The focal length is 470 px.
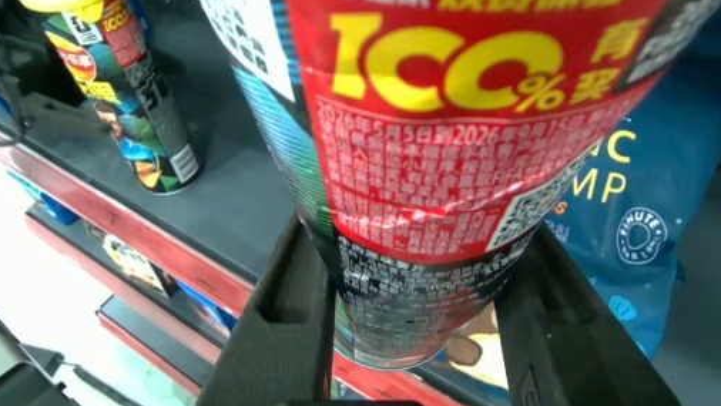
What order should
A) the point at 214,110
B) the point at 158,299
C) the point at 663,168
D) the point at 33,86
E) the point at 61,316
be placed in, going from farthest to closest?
the point at 61,316, the point at 158,299, the point at 214,110, the point at 33,86, the point at 663,168

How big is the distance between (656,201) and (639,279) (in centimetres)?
4.5

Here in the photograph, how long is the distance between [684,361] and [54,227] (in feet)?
3.757

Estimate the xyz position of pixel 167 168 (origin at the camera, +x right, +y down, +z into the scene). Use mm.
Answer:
(-185, -33, 453)

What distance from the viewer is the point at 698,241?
15.10 inches

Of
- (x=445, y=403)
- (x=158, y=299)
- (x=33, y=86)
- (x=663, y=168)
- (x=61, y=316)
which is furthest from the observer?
(x=61, y=316)

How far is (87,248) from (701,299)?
3.410 feet

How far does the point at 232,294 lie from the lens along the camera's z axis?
0.426m

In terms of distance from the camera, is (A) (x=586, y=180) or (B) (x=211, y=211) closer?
(A) (x=586, y=180)

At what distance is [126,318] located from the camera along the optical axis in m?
1.353

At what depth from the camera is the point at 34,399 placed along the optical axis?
47.9cm

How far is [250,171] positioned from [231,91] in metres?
0.137

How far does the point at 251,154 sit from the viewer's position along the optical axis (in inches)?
19.94

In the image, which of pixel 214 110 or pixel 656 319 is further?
pixel 214 110

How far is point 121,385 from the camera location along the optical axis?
1355 mm

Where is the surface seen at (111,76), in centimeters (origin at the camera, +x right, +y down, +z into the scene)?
(-18.9, -9.7, 35.9)

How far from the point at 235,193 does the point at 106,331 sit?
1.226 metres

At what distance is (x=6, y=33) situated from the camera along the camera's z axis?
0.415 meters

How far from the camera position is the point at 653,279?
0.256m

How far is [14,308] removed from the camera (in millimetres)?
1484

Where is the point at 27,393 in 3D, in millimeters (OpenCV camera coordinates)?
(-332, 191, 478)

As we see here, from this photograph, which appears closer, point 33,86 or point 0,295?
point 33,86

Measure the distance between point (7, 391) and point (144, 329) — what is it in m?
0.908
